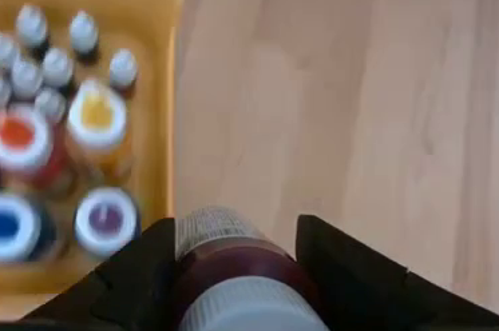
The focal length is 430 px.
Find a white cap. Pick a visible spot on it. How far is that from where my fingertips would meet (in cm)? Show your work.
Where the fingertips would meet: at (239, 240), depth ≈ 11.0 cm
White cap: at (107, 200), depth ≈ 20.1 cm
Forward = object depth − fingertip depth = 20.1 − 11.0 = 9.1 cm
Right of the fingertips ≈ -5.3 cm
Down from the fingertips ≈ -0.2 cm
Straight-line distance = √(forward² + right² + down²) = √(9.1² + (-5.3)² + (-0.2)²) = 10.5 cm
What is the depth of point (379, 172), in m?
0.337
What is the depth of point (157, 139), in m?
0.304
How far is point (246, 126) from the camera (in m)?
0.327
